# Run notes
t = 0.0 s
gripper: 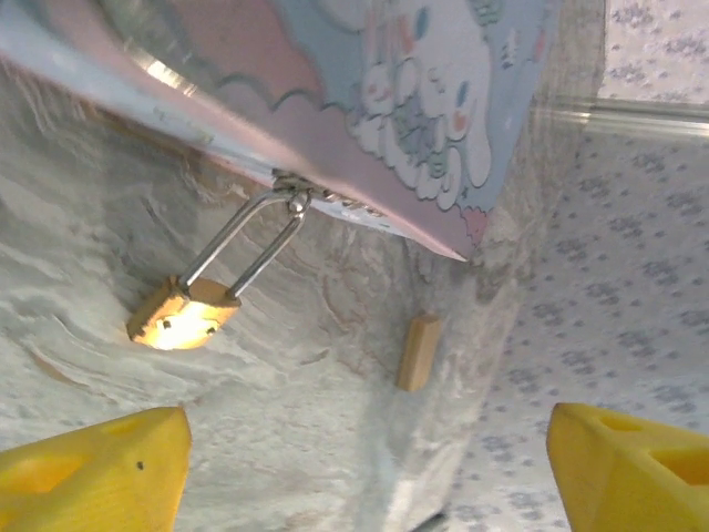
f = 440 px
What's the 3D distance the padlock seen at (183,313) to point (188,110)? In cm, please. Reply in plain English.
The padlock seen at (183,313) and point (188,110) are 8.9 centimetres apart.
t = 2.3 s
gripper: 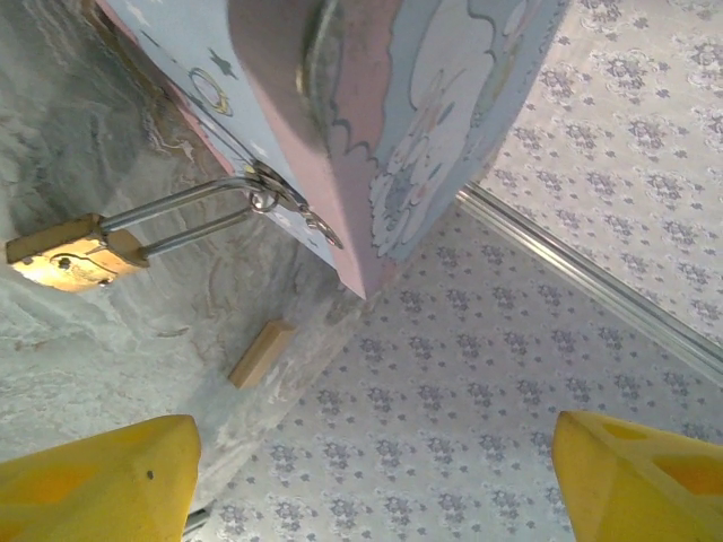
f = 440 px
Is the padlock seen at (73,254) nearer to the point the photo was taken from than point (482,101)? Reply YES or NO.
YES
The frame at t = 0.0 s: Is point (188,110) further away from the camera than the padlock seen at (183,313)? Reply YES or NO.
NO
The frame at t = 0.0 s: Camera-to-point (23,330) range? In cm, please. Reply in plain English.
The distance between the lens and point (23,330) is 12.4 centimetres.
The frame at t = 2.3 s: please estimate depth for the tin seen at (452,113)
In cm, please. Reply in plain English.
The distance between the lens and the tin seen at (452,113) is 13.1 centimetres.
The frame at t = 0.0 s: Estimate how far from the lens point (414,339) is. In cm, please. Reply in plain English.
Measured from the camera, point (414,339) is 34.1 centimetres away.
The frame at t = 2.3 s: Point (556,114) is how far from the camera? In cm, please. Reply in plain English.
Point (556,114) is at a depth of 62.5 centimetres.
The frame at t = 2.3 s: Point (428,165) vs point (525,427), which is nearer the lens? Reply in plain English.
Looking at point (428,165) and point (525,427), the camera sits closer to point (428,165).
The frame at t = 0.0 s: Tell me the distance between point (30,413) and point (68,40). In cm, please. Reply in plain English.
The 3D distance between point (30,413) and point (68,40) comes to 12.1 centimetres.
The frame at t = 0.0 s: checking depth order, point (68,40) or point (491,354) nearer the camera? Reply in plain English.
In the comparison between point (68,40) and point (491,354), the closer to the camera is point (68,40).
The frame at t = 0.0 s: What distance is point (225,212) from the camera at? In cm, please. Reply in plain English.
The estimated depth of point (225,212) from the camera is 17.0 centimetres.
